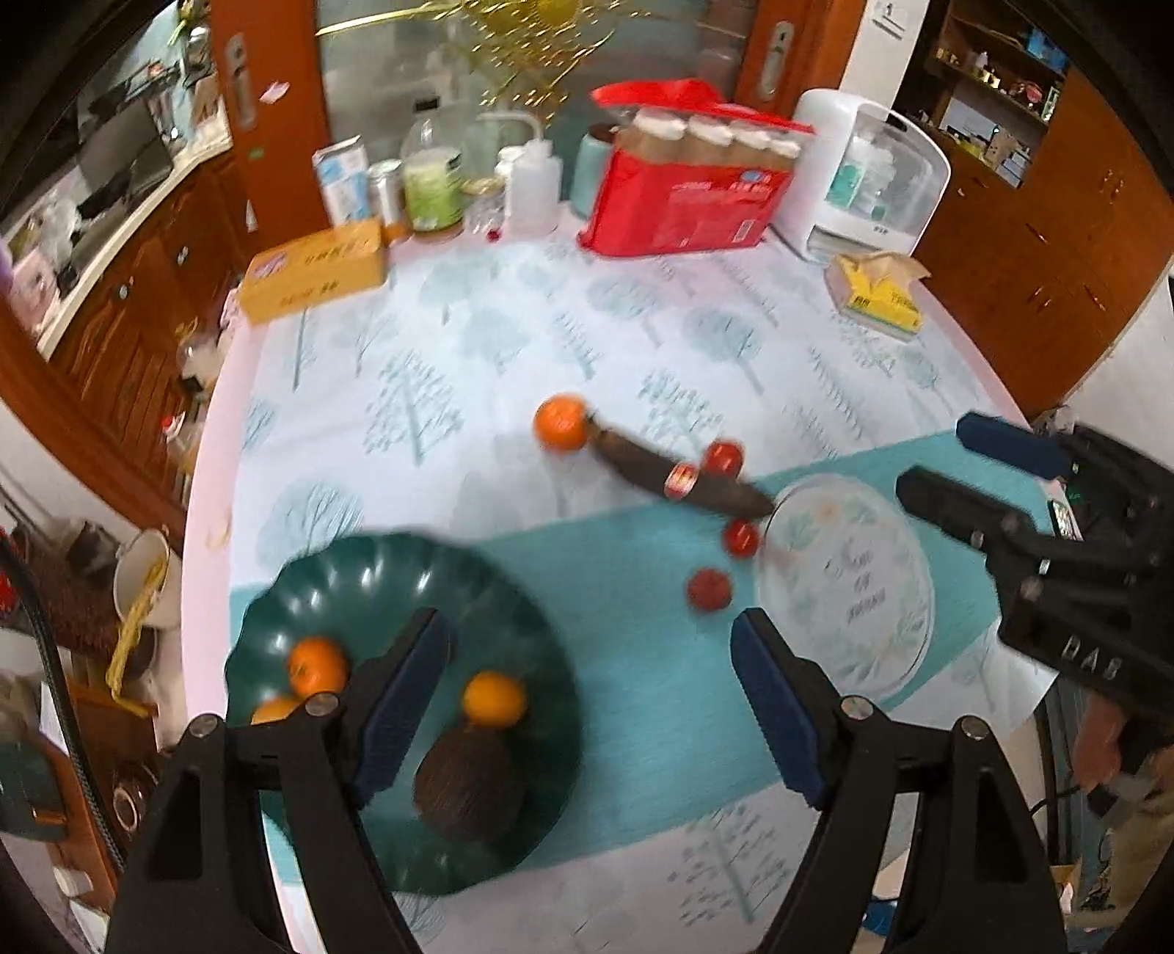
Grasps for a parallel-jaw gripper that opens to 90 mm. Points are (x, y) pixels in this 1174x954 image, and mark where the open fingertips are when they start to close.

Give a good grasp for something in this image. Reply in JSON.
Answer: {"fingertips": [[611, 500], [657, 442]]}

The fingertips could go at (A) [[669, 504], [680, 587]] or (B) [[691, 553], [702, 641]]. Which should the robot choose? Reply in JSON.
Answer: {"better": "B", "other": "finger_hits_object"}

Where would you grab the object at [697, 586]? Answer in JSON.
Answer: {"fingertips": [[679, 567], [726, 624]]}

